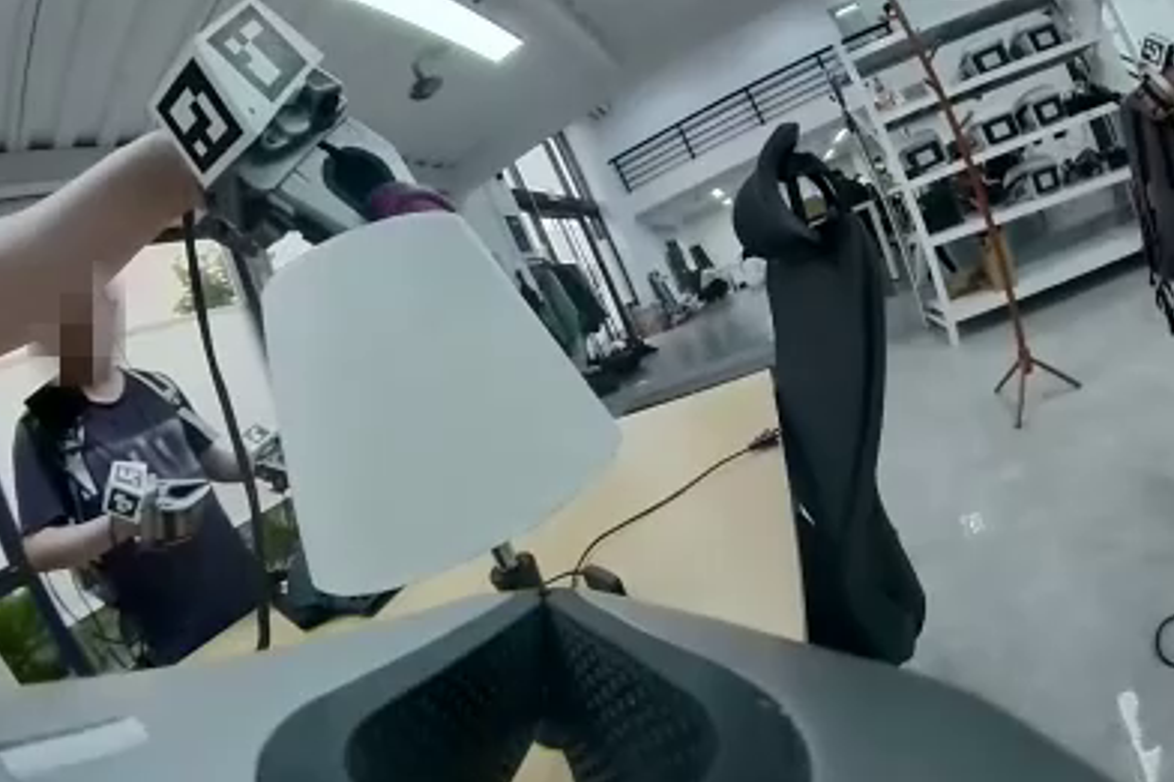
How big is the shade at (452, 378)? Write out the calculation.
Physical size ≈ 15.0 cm
Edge pixels: (283, 446), (550, 339)
Size in the image = √((550 − 283)² + (446 − 339)²) = 288 px
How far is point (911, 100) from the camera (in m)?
1.964
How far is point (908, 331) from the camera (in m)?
2.721
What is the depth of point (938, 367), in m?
2.053
